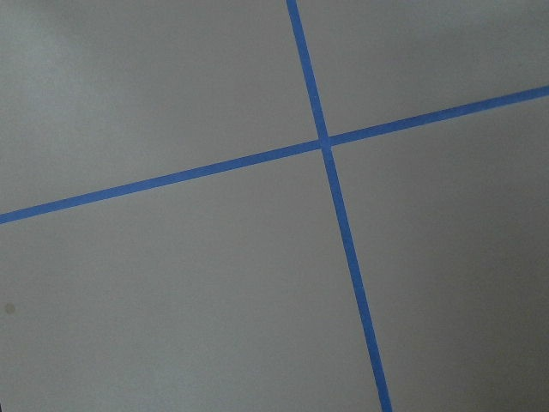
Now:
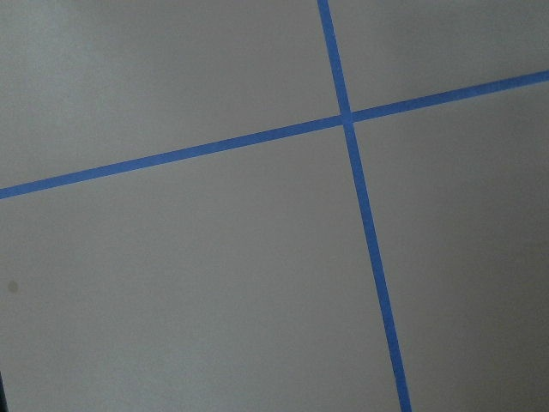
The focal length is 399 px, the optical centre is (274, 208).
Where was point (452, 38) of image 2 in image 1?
[421, 65]
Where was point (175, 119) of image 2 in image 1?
[163, 146]
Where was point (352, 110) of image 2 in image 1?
[329, 135]
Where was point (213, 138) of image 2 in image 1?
[199, 163]
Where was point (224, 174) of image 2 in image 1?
[210, 197]
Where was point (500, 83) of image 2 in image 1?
[468, 107]
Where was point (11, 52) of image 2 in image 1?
[8, 86]
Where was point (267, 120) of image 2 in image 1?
[249, 146]
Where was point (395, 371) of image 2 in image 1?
[377, 383]
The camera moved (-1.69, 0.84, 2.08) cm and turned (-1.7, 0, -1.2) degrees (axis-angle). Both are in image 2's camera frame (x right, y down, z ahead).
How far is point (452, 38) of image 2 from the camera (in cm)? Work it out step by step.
Same point in image 1: (421, 65)
Lens distortion: small
Without the rotation = (421, 65) rotated by (1.7, 0, 1.2) degrees = (426, 55)
Disparity in x = 426 − 452 = -26 px
Pixels from centre = 426 − 274 = 152 px
Depth = (focal length × move right − pixels from centre × move ahead) ÷ disparity = (399 × (-1.69) − 152 × 2.08) ÷ (-26) = (-674.31 − 316.16) ÷ (-26) = -990.47 ÷ (-26) = 38.1 cm
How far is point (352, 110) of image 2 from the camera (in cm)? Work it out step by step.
Same point in image 1: (329, 135)
Lens distortion: small
Without the rotation = (329, 135) rotated by (1.7, 0, 1.2) degrees = (331, 124)
Disparity in x = 331 − 352 = -21 px
Pixels from centre = 331 − 274 = 57 px
Depth = (focal length × move right − pixels from centre × move ahead) ÷ disparity = (399 × (-1.69) − 57 × 2.08) ÷ (-21) = (-674.31 − 118.56) ÷ (-21) = -792.87 ÷ (-21) = 37.8 cm
